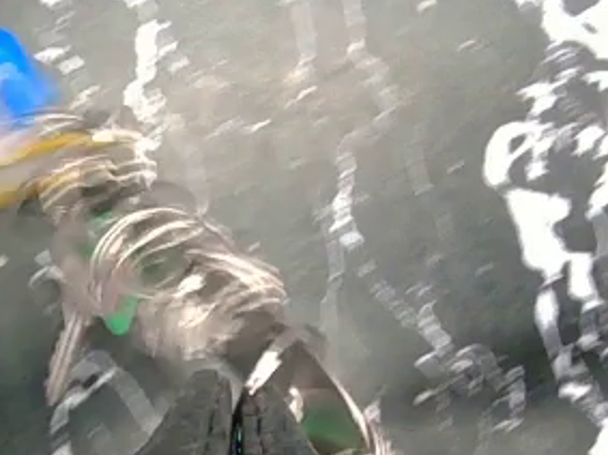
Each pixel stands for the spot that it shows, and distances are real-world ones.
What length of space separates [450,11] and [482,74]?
0.86 inches

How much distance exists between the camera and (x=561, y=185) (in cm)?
30.5

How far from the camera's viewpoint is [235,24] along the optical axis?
0.282m

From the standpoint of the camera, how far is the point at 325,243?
28.6cm

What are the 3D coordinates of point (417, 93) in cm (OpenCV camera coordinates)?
(3.5, -4.1, 29.5)

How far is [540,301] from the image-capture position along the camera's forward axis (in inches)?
11.90

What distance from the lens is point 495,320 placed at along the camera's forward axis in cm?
29.9

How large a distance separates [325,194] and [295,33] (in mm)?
49

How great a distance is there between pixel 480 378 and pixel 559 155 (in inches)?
2.99

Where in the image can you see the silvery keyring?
(172,260)

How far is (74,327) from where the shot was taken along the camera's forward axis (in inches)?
10.03

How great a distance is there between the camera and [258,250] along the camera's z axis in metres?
0.281

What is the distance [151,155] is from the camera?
274mm

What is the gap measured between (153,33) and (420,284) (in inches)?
4.39

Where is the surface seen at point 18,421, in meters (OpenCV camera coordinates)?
(-0.083, 0.057, 0.263)
